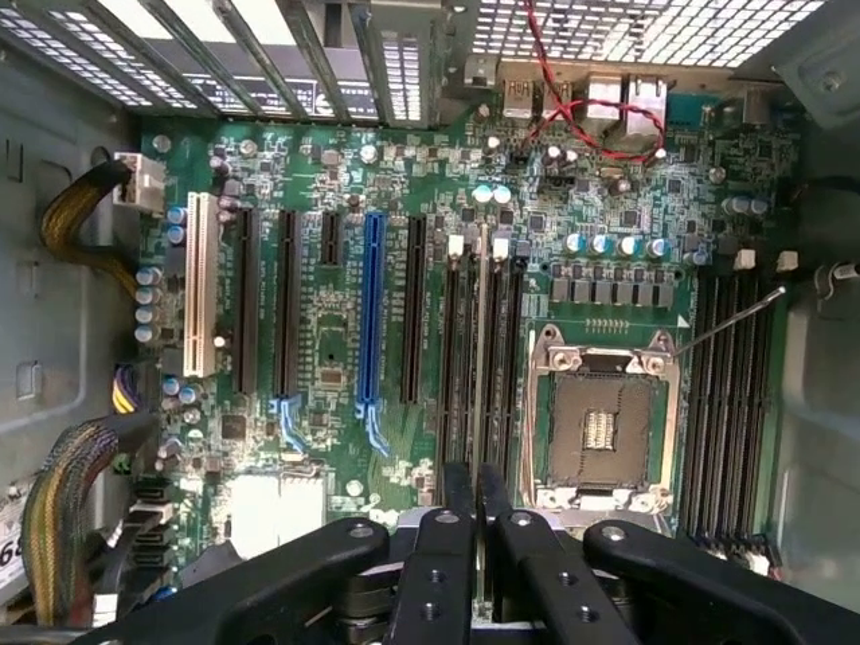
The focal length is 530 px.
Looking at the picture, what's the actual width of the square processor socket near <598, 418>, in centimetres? 4.9cm.
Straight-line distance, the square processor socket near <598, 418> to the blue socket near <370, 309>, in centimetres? 12.5cm.
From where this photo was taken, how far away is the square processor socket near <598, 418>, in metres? 0.263m.
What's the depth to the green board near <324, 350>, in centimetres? 26.0cm.
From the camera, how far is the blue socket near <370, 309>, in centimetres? 24.9cm.
